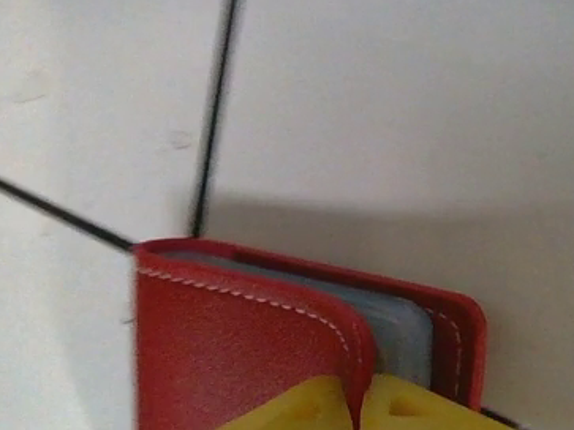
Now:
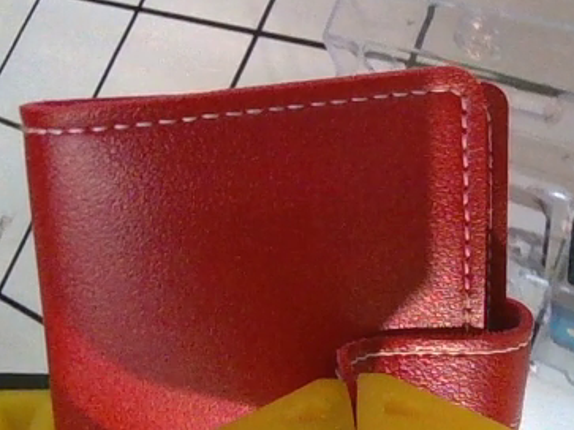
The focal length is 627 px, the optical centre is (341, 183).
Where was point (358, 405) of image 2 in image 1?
on the gripper
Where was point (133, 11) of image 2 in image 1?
out of view
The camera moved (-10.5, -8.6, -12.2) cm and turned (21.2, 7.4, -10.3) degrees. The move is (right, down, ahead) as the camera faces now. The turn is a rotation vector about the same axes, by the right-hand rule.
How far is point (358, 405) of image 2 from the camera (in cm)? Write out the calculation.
Same point in image 1: it moves with the camera, so can't triangulate
Depth by eye ≈ 8.0 cm
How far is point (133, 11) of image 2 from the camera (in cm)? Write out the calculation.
Same point in image 1: out of view, so can't triangulate
Depth by eye ≈ 41.0 cm
